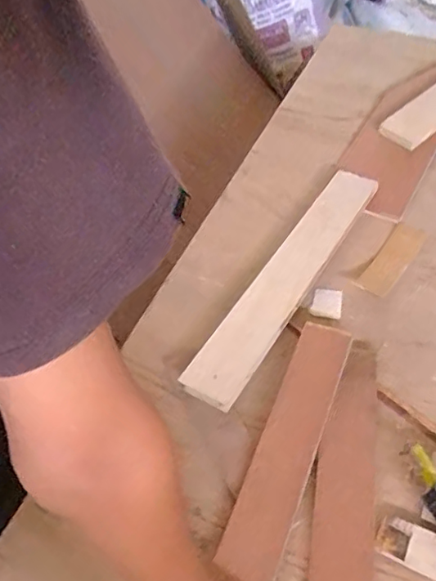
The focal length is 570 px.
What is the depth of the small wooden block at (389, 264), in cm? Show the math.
Edge pixels: (416, 228), (367, 292)
True size ≈ 10.9 cm
Apparent size = √((416 - 367)² + (292 - 228)²) = 81 px
Depth = focal length × true size / apparent size = 570 × 10.9 / 81 = 76.7 cm
